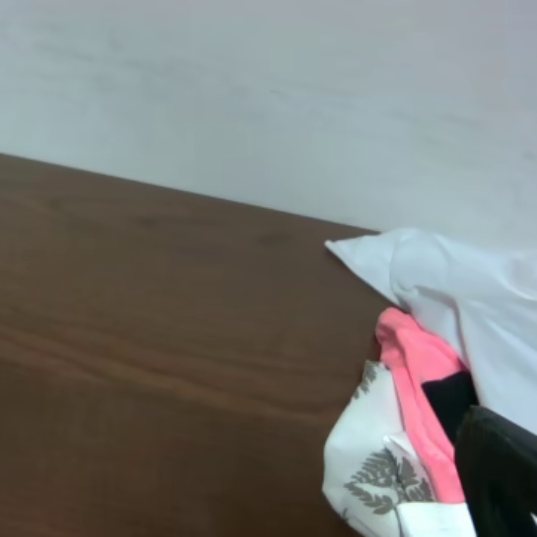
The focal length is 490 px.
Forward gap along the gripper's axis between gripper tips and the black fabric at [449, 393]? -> 18.6 cm from the fingertips.
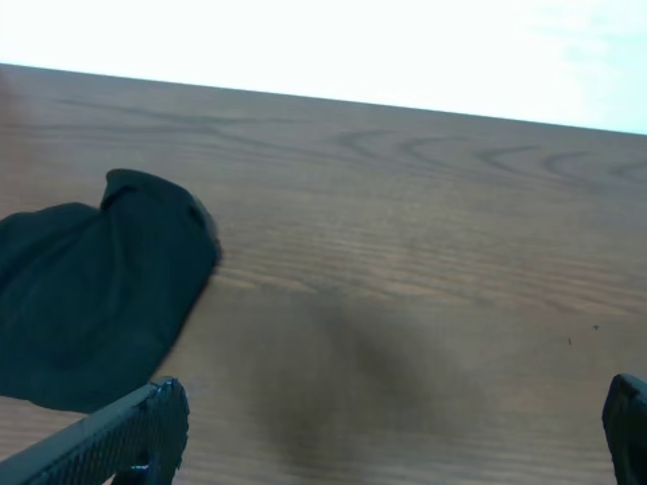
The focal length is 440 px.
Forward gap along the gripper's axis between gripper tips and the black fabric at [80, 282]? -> 24.3 cm from the fingertips.
